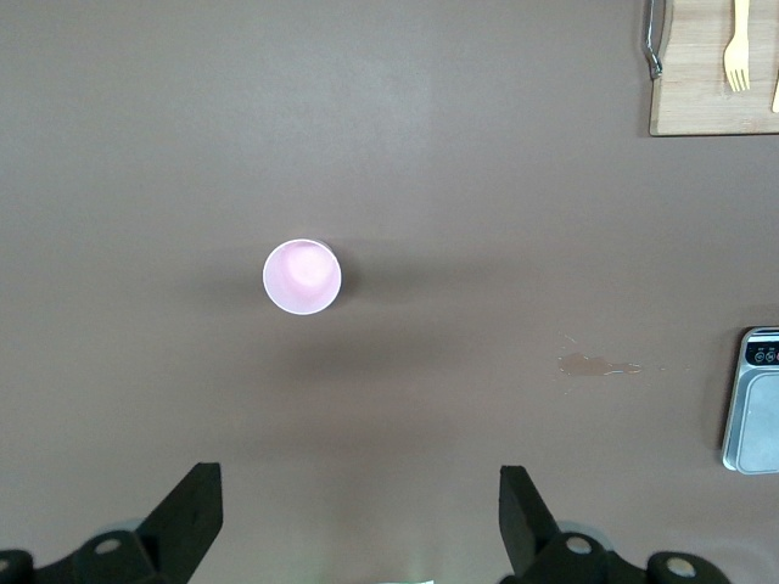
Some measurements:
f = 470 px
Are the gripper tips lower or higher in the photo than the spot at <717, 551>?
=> higher
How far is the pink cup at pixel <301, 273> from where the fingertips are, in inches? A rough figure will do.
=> about 16 inches
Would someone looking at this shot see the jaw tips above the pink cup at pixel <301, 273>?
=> no
